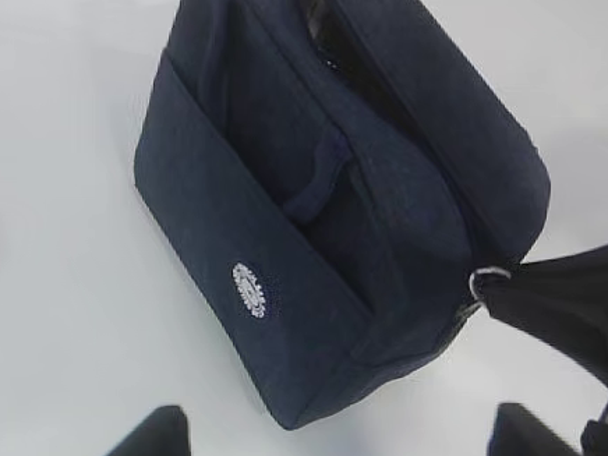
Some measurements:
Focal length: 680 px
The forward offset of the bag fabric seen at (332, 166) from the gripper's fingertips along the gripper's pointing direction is 19.3 centimetres.
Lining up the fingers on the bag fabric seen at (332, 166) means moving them 0.1 centimetres to the left and 0.9 centimetres up.
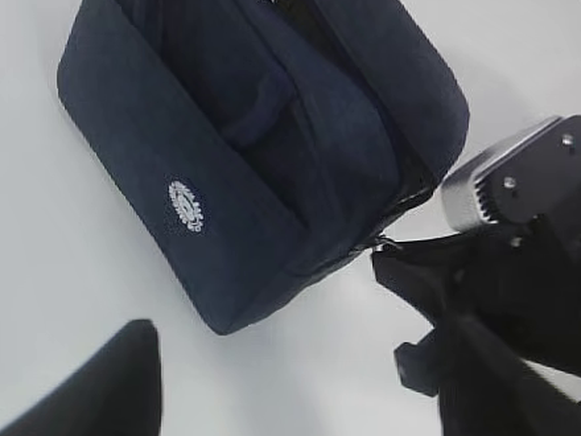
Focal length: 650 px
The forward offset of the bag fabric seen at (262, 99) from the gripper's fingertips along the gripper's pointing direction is 19.4 centimetres.
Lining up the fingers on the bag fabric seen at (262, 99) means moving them 1.7 centimetres to the left and 0.6 centimetres up.
